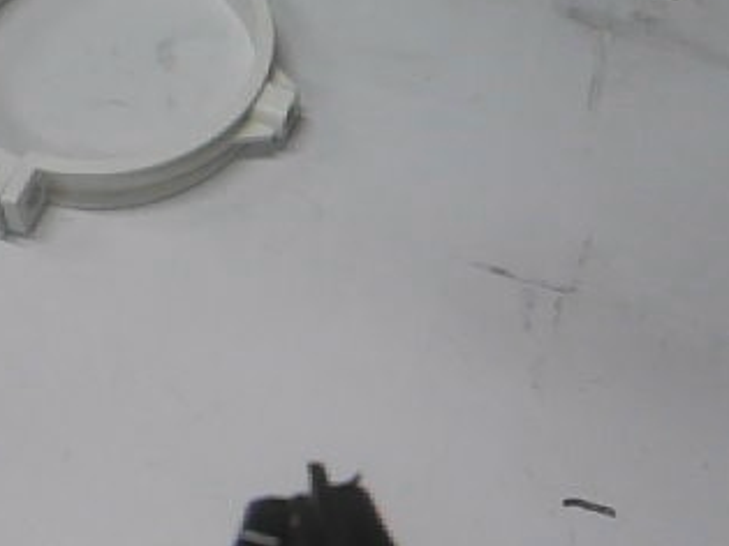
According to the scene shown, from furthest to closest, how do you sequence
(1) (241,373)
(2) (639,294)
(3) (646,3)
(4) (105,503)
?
(3) (646,3) → (2) (639,294) → (1) (241,373) → (4) (105,503)

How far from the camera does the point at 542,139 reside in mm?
415

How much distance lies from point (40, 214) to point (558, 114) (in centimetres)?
18.9

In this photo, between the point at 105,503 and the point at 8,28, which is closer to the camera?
the point at 105,503

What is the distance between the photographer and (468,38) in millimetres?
437

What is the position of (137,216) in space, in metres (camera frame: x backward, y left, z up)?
(-0.386, 0.078, 0.019)

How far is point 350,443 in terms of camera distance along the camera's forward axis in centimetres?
35.1

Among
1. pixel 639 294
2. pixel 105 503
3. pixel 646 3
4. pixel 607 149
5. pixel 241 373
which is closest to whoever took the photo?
pixel 105 503

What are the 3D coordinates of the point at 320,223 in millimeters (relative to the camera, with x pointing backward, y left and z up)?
(-390, 15, 17)

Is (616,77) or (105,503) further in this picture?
(616,77)

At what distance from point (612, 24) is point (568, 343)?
0.14 metres

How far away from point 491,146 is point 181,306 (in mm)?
127

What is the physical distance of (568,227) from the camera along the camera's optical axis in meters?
0.40

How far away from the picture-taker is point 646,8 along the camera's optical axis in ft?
1.48

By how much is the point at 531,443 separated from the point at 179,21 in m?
0.21

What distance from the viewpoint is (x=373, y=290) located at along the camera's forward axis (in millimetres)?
379

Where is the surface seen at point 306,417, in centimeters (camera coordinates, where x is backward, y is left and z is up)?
(-35.3, 1.8, -4.5)

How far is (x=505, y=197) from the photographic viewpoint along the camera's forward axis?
1.317 ft

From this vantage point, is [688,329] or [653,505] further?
[688,329]

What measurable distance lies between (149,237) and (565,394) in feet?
0.48

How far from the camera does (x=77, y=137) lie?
0.40 meters

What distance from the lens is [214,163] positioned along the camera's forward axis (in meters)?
0.39

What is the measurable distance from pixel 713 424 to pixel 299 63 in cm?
19.2
